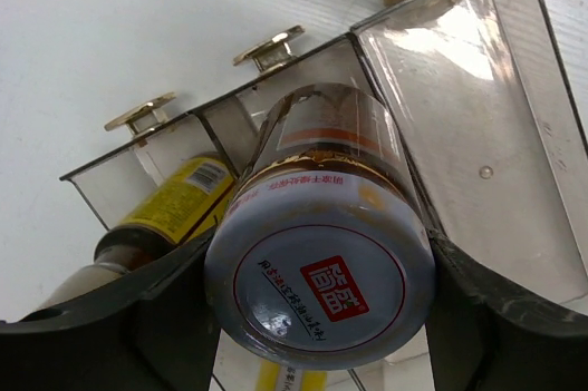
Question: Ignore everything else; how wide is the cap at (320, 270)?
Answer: That'd be about 57 mm.

